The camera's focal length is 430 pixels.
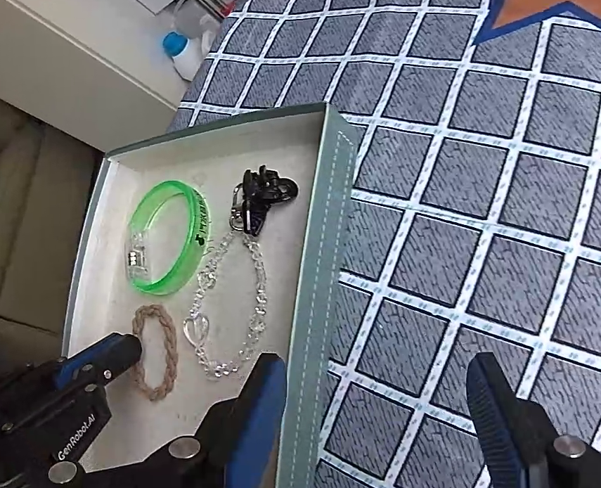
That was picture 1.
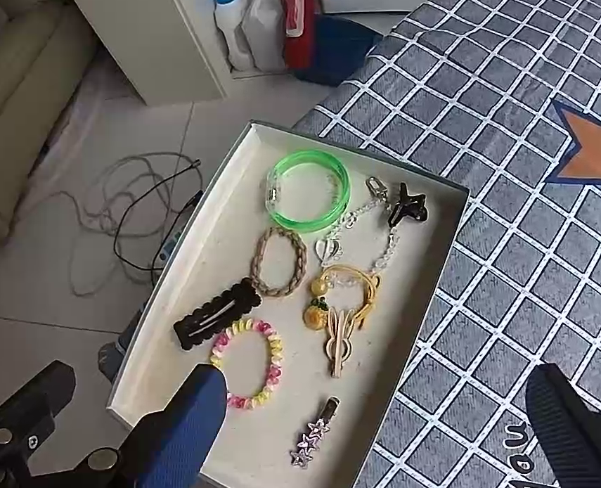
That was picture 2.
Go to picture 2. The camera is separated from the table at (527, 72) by 39.0 cm.
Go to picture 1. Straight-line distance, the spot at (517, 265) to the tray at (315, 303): 9.1 cm.
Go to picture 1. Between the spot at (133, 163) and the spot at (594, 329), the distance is 32.3 cm.
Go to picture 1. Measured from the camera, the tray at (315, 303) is 19.5 cm away.
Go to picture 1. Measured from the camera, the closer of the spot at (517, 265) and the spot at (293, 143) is the spot at (517, 265).
